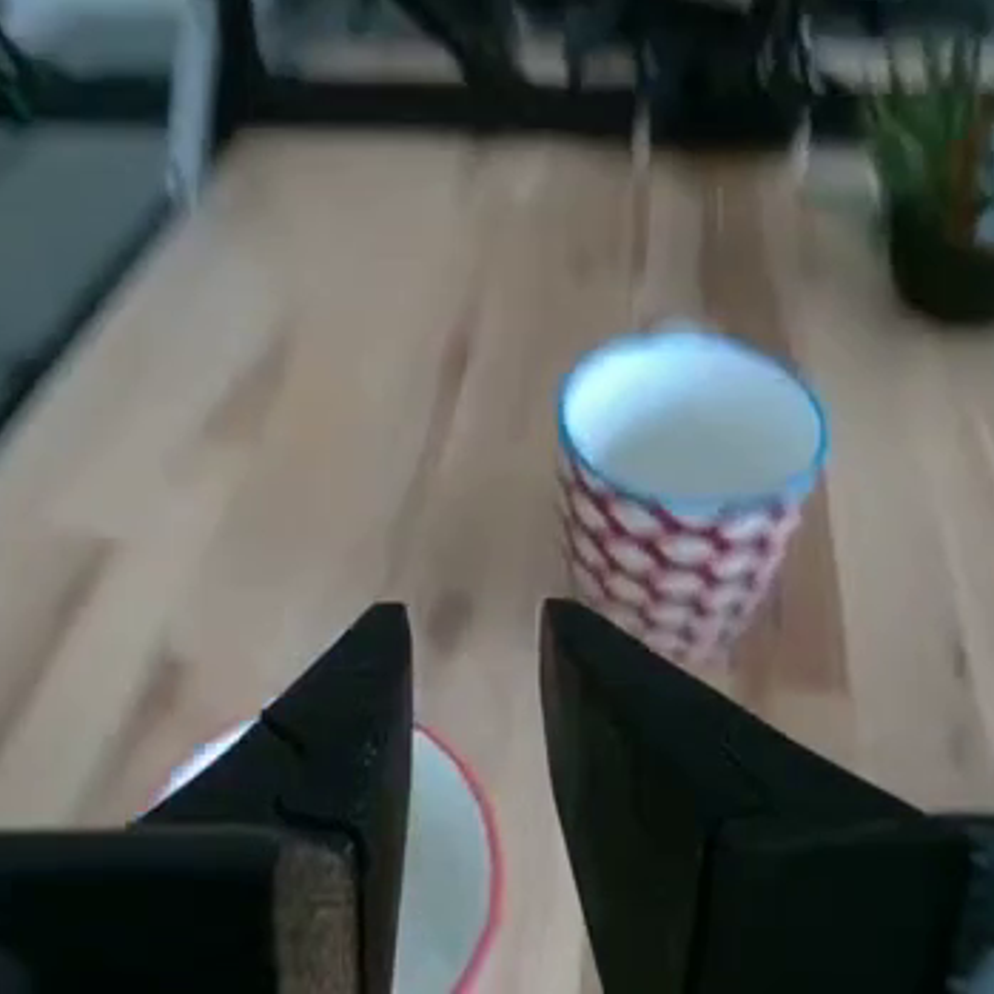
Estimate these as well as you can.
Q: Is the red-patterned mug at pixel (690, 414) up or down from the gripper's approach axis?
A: down
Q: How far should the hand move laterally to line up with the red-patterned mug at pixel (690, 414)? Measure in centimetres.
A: right: 9.7 cm
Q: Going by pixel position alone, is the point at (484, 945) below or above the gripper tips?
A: below
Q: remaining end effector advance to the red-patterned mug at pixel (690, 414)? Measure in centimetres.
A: ~22.6 cm
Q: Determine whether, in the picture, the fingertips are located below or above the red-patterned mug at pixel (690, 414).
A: below
